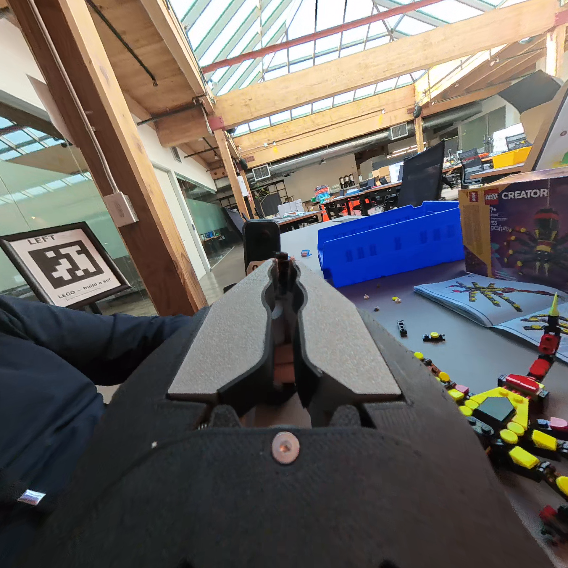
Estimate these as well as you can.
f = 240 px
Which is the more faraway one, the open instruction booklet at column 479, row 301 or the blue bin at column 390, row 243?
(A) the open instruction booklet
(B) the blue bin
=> B
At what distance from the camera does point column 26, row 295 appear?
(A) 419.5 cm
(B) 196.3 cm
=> B
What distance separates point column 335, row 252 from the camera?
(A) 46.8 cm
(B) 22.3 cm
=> A
